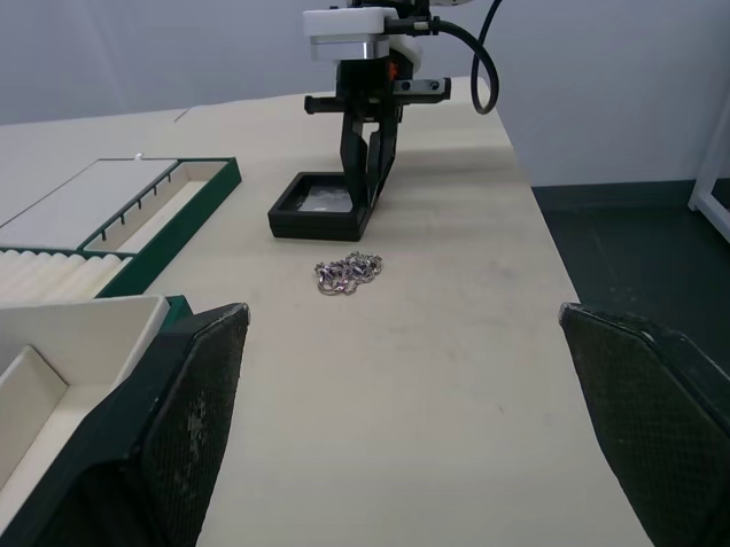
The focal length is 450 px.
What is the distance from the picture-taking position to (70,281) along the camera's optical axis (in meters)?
0.292

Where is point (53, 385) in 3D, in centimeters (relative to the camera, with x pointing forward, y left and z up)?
(22.1, 15.4, -5.6)

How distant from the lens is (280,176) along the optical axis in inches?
16.29

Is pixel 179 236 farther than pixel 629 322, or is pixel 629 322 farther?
pixel 179 236

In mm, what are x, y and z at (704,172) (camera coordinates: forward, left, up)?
(1254, -959, 286)

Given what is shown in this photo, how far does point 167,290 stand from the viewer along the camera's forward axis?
0.978 feet

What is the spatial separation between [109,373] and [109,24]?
1146 millimetres

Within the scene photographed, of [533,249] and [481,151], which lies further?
[481,151]

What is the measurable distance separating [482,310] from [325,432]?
0.107m

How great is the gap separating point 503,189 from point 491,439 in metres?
0.211

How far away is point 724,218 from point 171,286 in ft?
4.739

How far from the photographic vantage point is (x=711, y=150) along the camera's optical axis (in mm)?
1220

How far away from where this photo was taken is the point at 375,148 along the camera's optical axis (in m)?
0.322

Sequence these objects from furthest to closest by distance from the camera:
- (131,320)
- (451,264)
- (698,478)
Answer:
(451,264) → (131,320) → (698,478)

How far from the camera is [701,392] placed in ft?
0.200

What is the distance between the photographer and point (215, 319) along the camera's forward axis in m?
0.082

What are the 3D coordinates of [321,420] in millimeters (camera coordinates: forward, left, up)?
(207, 20, -68)

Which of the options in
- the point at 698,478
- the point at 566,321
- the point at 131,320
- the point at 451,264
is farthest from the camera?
the point at 451,264

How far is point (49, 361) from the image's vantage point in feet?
0.725

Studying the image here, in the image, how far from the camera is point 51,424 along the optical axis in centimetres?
21.4

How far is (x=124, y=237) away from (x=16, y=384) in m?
0.165

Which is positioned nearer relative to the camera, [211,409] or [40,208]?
[211,409]

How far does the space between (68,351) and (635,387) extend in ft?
0.781
